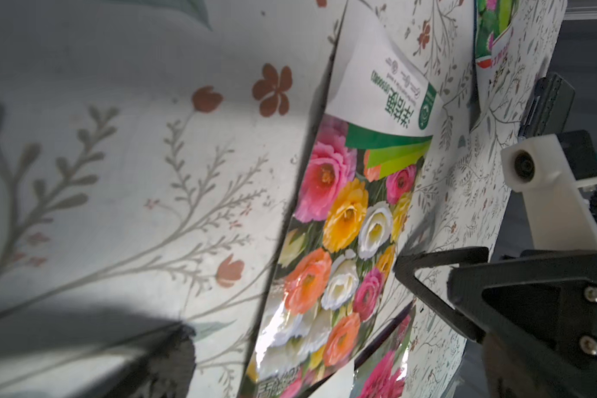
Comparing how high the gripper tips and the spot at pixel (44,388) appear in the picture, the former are higher.
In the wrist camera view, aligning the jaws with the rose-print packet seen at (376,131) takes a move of 2.3cm right and 4.1cm up.
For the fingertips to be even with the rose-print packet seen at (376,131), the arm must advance 8.3cm.
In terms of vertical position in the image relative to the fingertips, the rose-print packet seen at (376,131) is further up.
